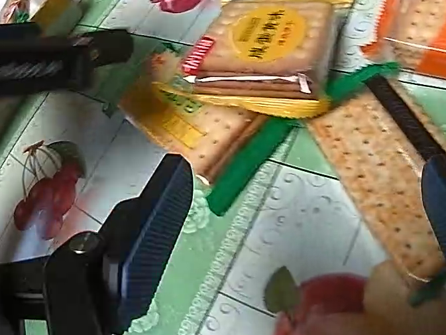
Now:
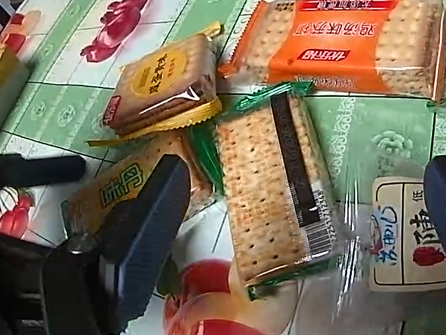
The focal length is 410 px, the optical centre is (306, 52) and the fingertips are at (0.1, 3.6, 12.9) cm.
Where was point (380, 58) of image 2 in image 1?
out of view
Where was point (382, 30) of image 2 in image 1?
out of view
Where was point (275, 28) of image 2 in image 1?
[425, 9]
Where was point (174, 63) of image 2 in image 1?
[290, 28]
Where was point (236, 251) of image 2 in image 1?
[393, 254]
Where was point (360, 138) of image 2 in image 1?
out of view
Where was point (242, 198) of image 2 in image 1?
[386, 194]
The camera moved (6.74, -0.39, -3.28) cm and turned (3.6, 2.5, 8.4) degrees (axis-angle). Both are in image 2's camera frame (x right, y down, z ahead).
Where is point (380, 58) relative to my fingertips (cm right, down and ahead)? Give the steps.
In image 1: out of view, so can't triangulate
Depth by eye ≈ 19.7 cm
Right of the camera = (x − centre x) × depth ÷ focal length = (380 − 306) × 19.7 ÷ 410 = 3.6 cm
Down from the camera = (y − centre y) × depth ÷ focal length = (58 − 52) × 19.7 ÷ 410 = 0.3 cm
Offset = (right, down, depth) − fingertips = (3.6, 0.3, 19.7) − (0.1, 3.6, 12.9) = (3.5, -3.3, 6.8) cm
If I closed now, would that point be between the fingertips? no
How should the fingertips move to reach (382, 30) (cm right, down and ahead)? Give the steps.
In image 1: out of view, so can't triangulate
Depth by eye ≈ 20.9 cm
Right of the camera = (x − centre x) × depth ÷ focal length = (382 − 306) × 20.9 ÷ 410 = 3.9 cm
Down from the camera = (y − centre y) × depth ÷ focal length = (30 − 52) × 20.9 ÷ 410 = -1.1 cm
Offset = (right, down, depth) − fingertips = (3.9, -1.1, 20.9) − (0.1, 3.6, 12.9) = (3.8, -4.7, 8.0) cm
If I closed now, would that point be between the fingertips? no
